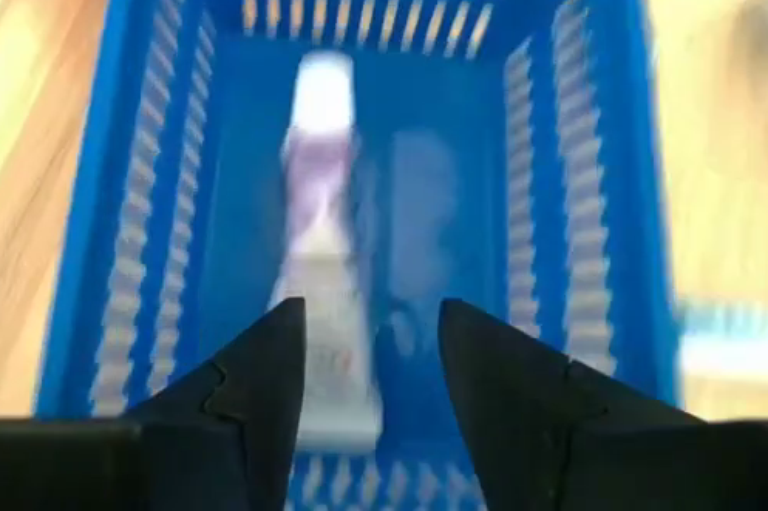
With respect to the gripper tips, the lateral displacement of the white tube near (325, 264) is 1.1cm left.
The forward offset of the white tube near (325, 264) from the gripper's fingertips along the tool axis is 1.5cm.
